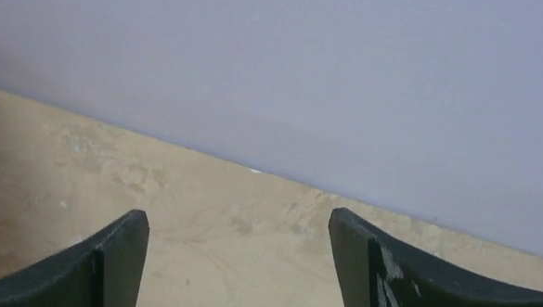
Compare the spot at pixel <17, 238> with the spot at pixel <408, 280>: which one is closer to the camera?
spot at pixel <408, 280>
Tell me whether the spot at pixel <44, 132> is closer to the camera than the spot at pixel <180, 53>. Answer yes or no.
No
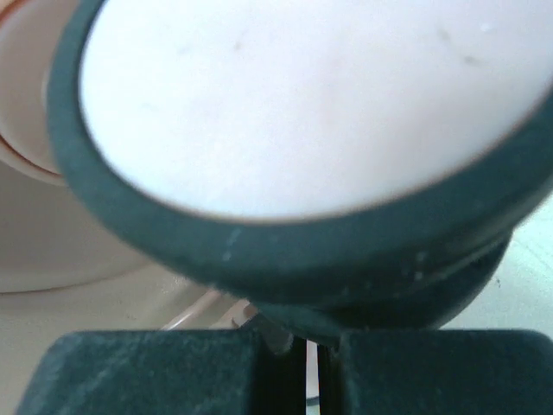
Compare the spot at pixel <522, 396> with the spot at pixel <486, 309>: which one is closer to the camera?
spot at pixel <522, 396>
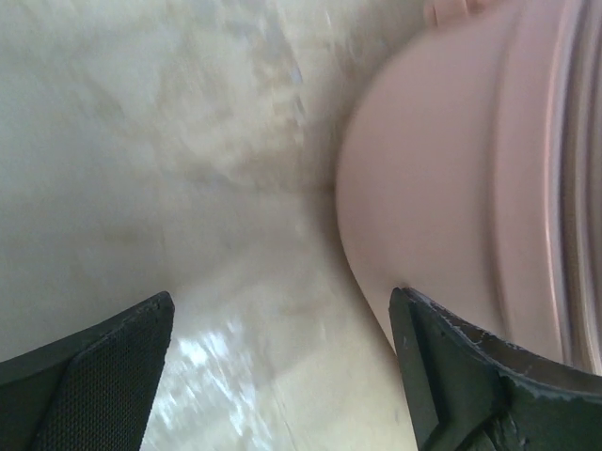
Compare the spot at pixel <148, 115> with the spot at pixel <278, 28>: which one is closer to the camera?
spot at pixel <148, 115>
